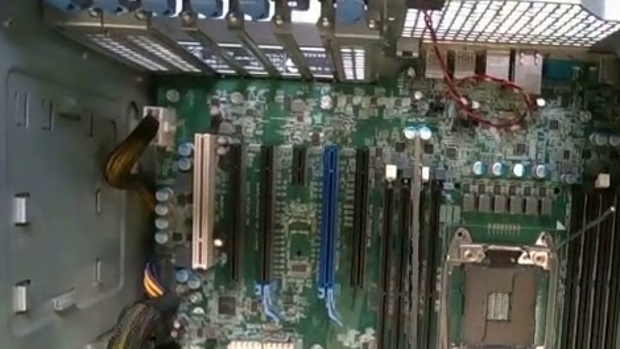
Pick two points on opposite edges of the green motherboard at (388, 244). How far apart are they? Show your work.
Real size ≈ 28.0 cm
Endpoints: (156, 253), (573, 237)
Size in the image = √((573 - 156)² + (253 - 237)²) = 417 px
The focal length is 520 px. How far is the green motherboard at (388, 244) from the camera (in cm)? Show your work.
Depth = focal length · real size / size in the image = 520 · 28.0 / 417 = 34.9 cm
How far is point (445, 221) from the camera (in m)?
0.346
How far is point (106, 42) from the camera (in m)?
0.259
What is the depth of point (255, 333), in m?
0.352
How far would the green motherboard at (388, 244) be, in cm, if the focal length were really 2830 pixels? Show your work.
Depth = focal length · real size / size in the image = 2830 · 28.0 / 417 = 190.0 cm
